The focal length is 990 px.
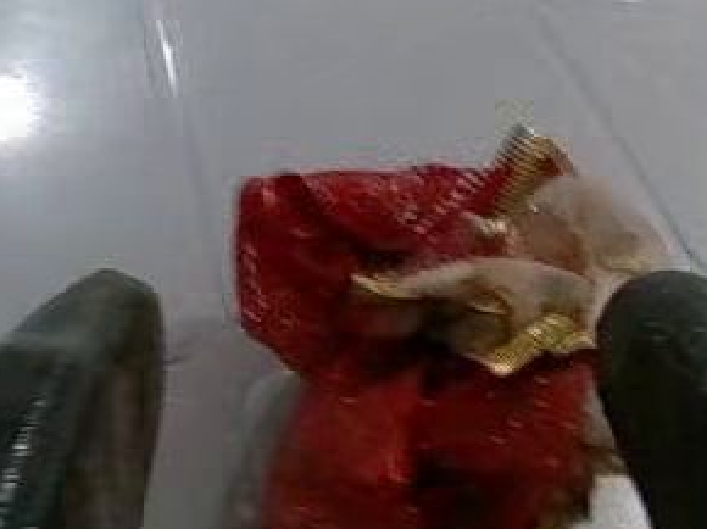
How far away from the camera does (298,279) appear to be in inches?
4.58

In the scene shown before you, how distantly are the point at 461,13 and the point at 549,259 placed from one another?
0.396 feet

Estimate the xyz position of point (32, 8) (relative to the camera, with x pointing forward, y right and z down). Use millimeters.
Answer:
(168, -56, -44)

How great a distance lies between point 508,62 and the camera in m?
0.227

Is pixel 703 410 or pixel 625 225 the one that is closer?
pixel 703 410

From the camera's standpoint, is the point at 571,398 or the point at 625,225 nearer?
the point at 571,398

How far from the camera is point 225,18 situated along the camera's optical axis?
19.0 centimetres

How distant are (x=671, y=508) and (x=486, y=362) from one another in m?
0.025

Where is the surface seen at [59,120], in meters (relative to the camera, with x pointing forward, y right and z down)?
(0.150, -0.046, -0.022)

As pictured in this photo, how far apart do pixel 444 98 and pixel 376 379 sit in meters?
0.105

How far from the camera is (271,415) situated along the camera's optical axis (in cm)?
12.9

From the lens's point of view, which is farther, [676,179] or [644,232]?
[676,179]

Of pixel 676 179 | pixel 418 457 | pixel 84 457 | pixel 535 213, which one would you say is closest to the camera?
pixel 84 457

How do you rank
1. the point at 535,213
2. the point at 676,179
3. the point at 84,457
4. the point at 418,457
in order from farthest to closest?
the point at 676,179, the point at 535,213, the point at 418,457, the point at 84,457

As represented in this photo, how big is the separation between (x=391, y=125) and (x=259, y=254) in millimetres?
76

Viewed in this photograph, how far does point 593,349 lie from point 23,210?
7.8cm

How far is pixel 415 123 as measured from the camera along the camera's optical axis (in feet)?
0.628

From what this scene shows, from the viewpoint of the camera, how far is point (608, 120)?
8.90 inches

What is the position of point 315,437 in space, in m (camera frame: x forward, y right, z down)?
(0.105, -0.004, 0.018)

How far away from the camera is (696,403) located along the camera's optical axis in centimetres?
8.3

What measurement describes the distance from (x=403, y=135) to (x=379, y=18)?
4.2cm

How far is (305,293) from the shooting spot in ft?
0.383

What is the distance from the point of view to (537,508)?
0.336 feet
